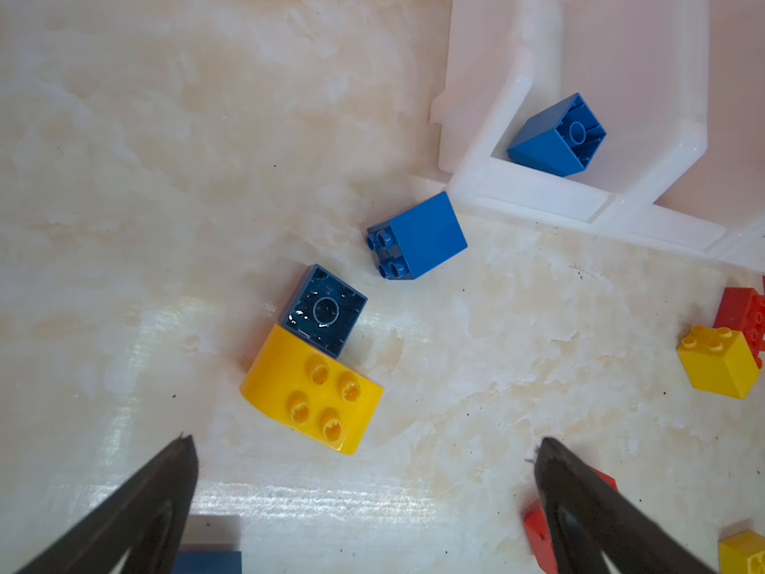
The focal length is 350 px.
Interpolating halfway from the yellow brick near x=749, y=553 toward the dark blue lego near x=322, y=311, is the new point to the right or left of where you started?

left

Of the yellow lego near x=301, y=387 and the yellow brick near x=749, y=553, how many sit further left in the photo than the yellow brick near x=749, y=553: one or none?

one

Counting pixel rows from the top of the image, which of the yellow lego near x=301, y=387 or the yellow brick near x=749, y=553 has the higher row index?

the yellow brick

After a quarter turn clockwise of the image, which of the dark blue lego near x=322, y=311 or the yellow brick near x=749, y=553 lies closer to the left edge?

the yellow brick

